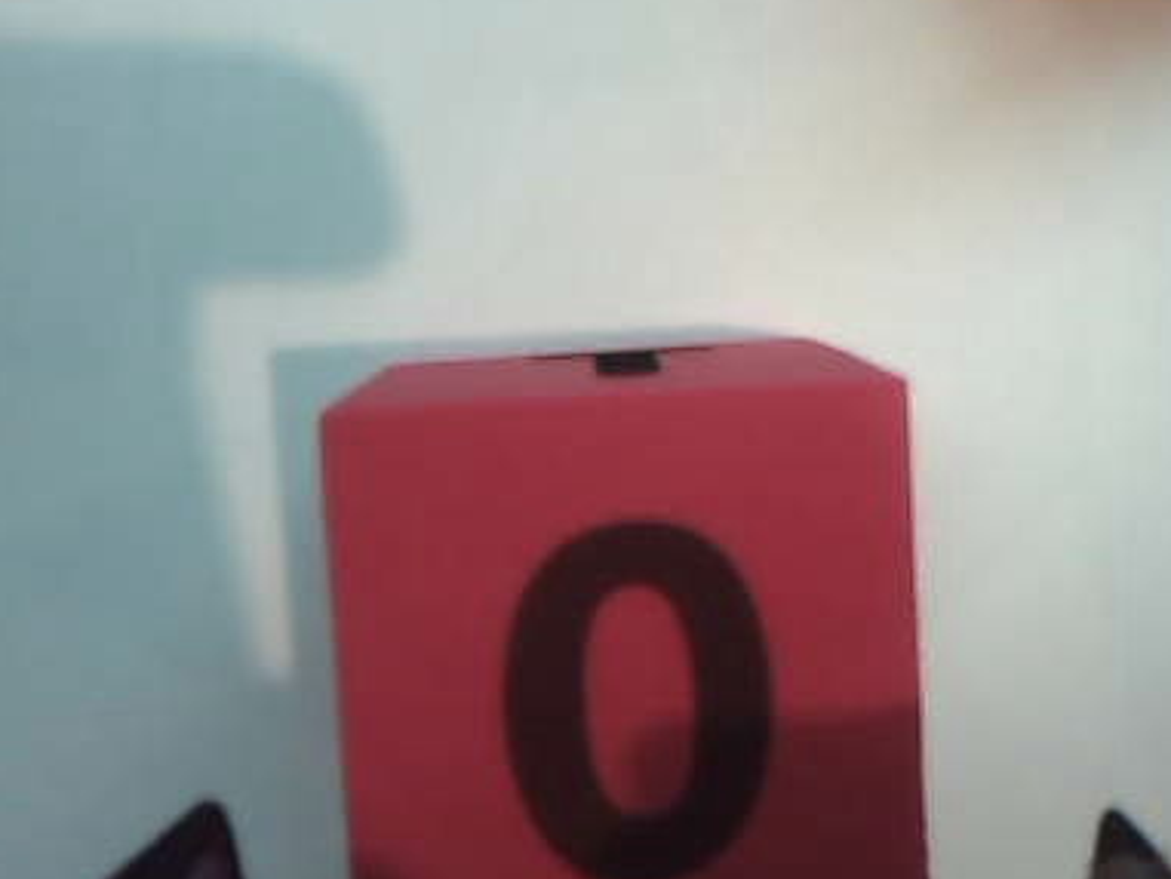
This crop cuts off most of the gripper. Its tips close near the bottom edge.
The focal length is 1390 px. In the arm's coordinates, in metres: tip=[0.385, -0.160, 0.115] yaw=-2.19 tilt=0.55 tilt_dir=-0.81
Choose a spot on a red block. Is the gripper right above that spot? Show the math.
Red block: at (628, 622)
Spot straight below the gripper: (651, 746)
Offset right in the picture ≈ -0.002 m
Offset up in the picture ≈ 0.011 m
Picture right, in the arm's axes = (cos(yaw), sin(yaw)) = (cos(-2.19), sin(-2.19)) = (-0.580, -0.814)
Picture up, in the arm's axes = (-sin(yaw), cos(yaw)) = (0.814, -0.580)
Move = offset right * picture right + offset up * picture up = -0.002 * (-0.580, -0.814) + 0.011 * (0.814, -0.580) = (0.010, -0.005) m
Goal = tip + move = (0.385, -0.160) + (0.010, -0.005) = (0.395, -0.165) m
Length of the move = sqrt(0.010^2 + (-0.005)^2) = 0.011 m
Lined up (within 0.02 m)? 0.011 < 0.02, so yes
